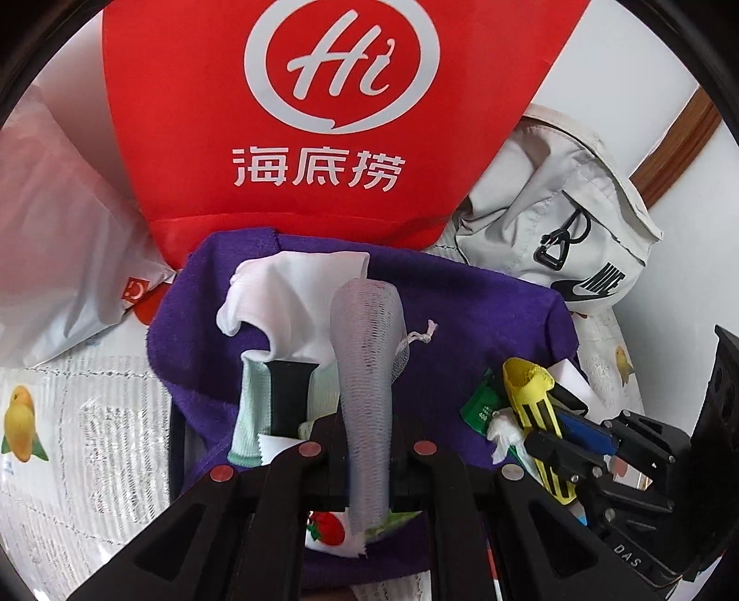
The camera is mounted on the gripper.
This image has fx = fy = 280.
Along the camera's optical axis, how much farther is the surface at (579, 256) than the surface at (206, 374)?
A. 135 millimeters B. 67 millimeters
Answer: B. 67 millimeters
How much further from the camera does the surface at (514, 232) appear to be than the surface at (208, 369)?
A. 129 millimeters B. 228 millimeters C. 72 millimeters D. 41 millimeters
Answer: C. 72 millimeters
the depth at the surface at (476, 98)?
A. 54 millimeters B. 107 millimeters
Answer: B. 107 millimeters
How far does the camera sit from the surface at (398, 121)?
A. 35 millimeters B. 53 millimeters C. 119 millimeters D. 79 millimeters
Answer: C. 119 millimeters
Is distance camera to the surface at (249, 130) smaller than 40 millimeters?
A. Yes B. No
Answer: B. No
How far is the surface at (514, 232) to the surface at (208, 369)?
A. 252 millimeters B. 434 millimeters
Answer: A. 252 millimeters
